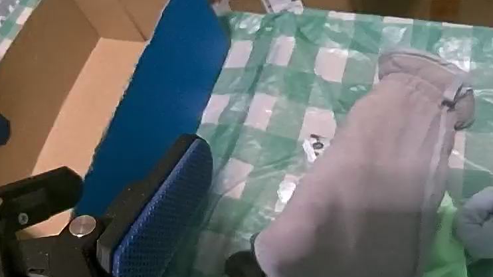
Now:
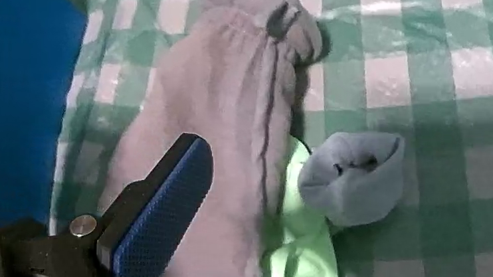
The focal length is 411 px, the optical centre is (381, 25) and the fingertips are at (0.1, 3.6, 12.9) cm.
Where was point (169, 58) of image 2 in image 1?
[365, 108]
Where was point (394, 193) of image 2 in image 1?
out of view
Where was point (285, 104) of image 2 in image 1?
[448, 160]
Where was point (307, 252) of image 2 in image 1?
out of view
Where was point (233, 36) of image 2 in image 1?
[417, 100]
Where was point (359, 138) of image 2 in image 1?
out of view
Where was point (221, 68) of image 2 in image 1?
[407, 125]
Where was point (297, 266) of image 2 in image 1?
out of view
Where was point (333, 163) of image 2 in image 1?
[486, 209]
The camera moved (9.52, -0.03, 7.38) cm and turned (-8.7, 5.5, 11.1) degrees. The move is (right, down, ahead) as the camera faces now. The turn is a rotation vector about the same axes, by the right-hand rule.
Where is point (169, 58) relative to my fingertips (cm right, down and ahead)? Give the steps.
Same point in image 1: (365, 108)
Lens distortion: too large to triangulate
Depth by eye ≈ 22.8 cm
Right of the camera ≈ -13.0 cm
Down from the camera ≈ 2.1 cm
Offset = (right, down, depth) − fingertips = (-13.0, 2.1, 22.8) − (0.1, 3.6, 12.9) = (-13.1, -1.5, 9.9) cm
Between the fingers? no
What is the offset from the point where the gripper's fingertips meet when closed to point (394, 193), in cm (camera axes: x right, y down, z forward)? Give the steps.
Same point in image 1: out of view, so can't triangulate
Depth by eye ≈ 22.6 cm
Right of the camera ≈ 0.8 cm
Down from the camera ≈ 9.8 cm
Offset = (right, down, depth) − fingertips = (0.8, 9.8, 22.6) − (0.1, 3.6, 12.9) = (0.7, 6.2, 9.7) cm
Between the fingers? no
